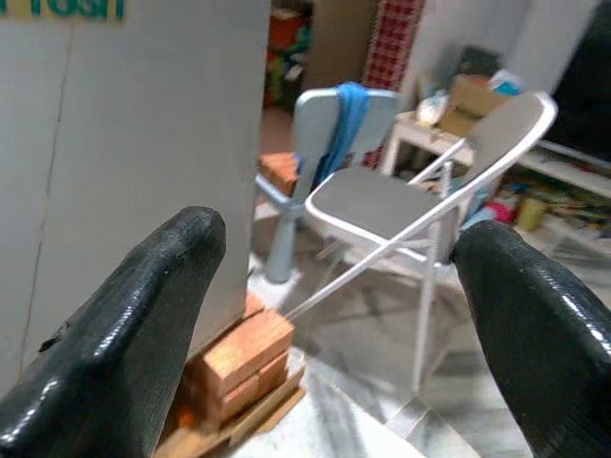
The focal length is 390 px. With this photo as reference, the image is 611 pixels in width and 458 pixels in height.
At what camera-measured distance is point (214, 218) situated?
0.319 ft

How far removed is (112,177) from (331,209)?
1.875 ft

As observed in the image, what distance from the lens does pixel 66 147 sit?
39.2 centimetres

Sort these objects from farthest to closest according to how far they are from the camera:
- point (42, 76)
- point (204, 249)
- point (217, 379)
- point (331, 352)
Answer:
point (331, 352), point (217, 379), point (42, 76), point (204, 249)

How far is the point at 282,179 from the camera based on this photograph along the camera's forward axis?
118.9 cm

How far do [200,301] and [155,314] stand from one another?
0.03 metres

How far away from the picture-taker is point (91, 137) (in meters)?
0.41

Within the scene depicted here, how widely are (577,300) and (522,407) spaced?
0.082ft

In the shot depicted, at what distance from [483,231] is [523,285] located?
0.02 meters

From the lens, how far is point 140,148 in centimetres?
46.4

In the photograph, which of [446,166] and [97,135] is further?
[446,166]

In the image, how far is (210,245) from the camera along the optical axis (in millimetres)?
93

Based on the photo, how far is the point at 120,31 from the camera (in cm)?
39.2

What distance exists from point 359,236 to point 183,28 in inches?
22.47

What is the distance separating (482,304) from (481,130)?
3.345ft

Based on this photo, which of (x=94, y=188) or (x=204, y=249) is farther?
(x=94, y=188)

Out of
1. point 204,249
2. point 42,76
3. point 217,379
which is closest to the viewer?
point 204,249

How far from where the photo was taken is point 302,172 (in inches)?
43.89

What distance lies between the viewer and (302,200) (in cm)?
118.1

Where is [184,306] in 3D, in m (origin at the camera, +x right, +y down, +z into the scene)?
(-0.025, 0.017, 0.079)

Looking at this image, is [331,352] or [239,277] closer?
[239,277]

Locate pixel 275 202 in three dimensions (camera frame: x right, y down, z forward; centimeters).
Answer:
(-9.4, -6.6, 120.4)

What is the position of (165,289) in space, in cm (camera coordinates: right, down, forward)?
(-2.5, 1.2, 6.9)
